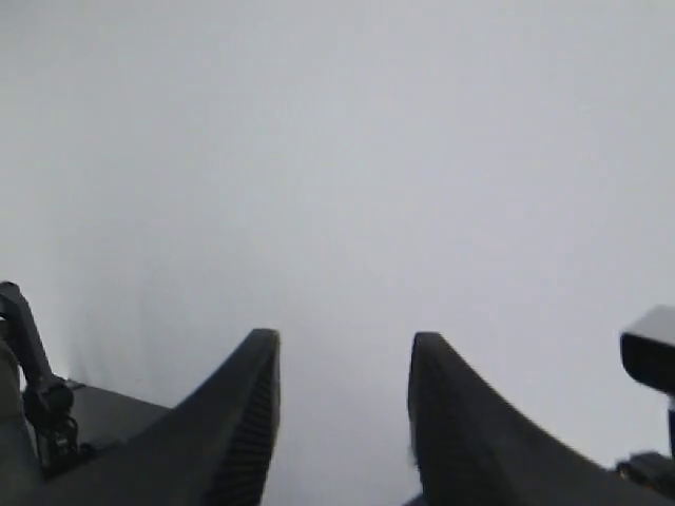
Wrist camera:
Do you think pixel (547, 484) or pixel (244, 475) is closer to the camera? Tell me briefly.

In the comparison between pixel (547, 484) and pixel (244, 475), the closer to the camera is pixel (547, 484).

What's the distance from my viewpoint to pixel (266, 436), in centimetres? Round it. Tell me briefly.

Pixel (266, 436) appears at a camera distance of 11 cm.

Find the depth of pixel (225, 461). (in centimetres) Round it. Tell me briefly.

From the lens, pixel (225, 461) is about 7 cm away.

